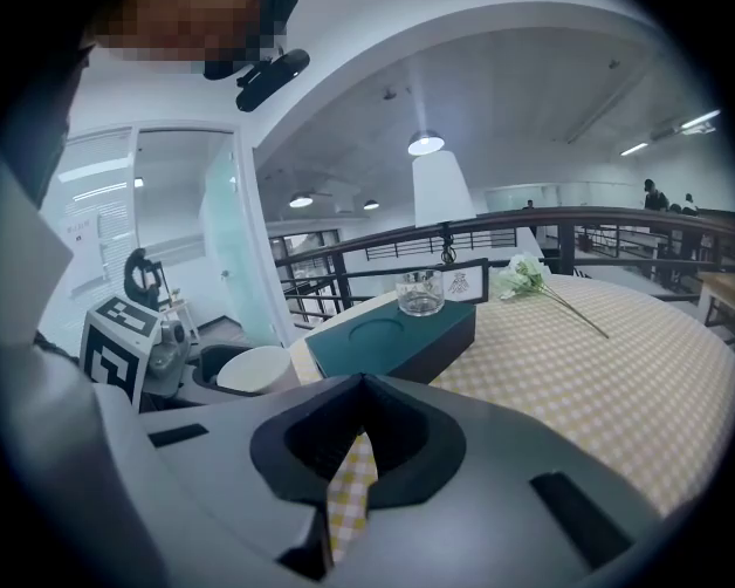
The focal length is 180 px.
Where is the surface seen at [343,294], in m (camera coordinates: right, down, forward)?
(-0.178, 0.005, 1.301)

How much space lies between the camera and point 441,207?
355 millimetres

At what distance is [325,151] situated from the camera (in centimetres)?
299.4

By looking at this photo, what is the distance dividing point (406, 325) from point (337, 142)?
155.94 inches

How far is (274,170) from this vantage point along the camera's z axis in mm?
3153

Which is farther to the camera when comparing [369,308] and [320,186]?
[320,186]

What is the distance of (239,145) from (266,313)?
1.596m

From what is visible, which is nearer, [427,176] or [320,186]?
[427,176]

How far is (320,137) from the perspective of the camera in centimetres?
253.3

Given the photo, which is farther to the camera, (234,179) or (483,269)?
(234,179)

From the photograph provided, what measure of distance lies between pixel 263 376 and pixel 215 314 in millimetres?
4817

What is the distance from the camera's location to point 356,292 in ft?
21.902

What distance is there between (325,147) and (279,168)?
1.154m

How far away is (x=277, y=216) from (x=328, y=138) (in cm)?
219.3

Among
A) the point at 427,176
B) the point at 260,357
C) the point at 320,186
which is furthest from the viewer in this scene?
the point at 320,186

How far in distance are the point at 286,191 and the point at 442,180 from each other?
4.661 m

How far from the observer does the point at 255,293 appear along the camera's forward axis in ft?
5.059

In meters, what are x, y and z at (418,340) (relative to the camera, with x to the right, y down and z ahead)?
(0.062, 0.057, 0.208)

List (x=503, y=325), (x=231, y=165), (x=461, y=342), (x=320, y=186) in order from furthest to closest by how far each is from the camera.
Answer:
(x=320, y=186)
(x=231, y=165)
(x=503, y=325)
(x=461, y=342)

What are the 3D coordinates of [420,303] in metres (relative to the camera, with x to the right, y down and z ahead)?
(0.081, 0.015, 0.261)

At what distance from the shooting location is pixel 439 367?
22.1cm

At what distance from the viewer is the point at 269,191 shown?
354.1 centimetres

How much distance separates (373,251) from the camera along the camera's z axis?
6.734 metres
